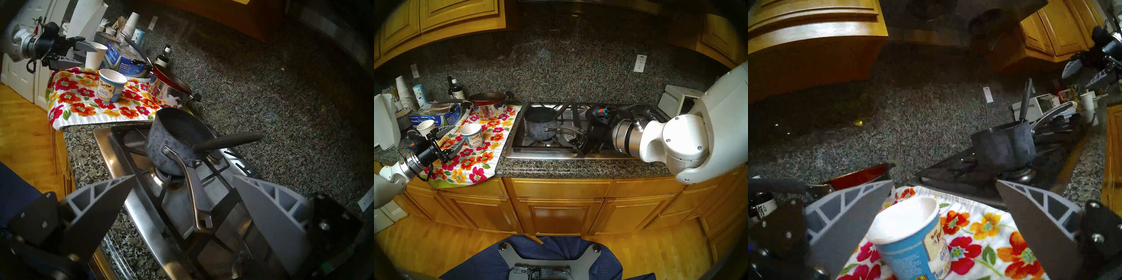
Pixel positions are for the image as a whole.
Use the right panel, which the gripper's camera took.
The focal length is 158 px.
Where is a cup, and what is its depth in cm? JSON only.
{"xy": [913, 244], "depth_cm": 14.3}
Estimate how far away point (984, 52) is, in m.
1.076
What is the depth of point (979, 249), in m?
0.191
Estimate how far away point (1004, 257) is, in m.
0.163
